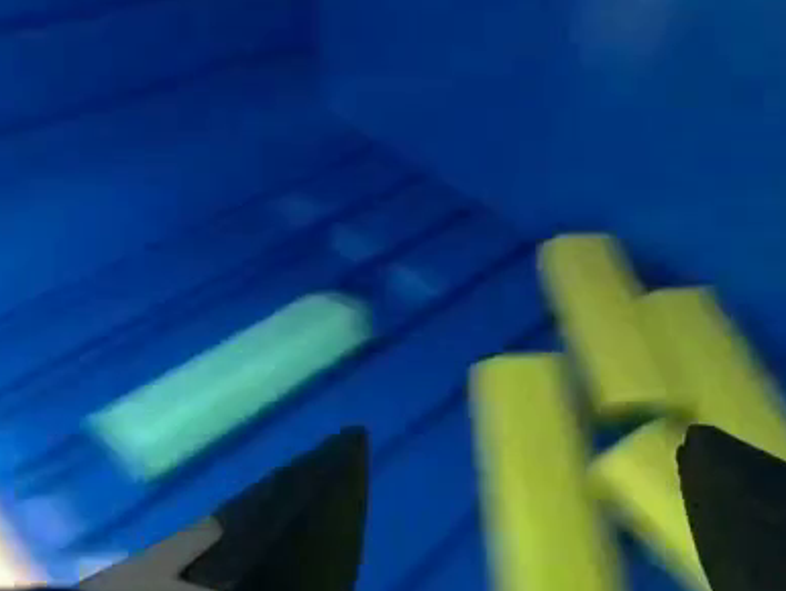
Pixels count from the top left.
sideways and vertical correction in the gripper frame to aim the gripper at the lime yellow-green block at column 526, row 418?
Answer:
right by 0.006 m and down by 0.036 m
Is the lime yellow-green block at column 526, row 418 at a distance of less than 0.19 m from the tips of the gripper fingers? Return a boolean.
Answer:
true
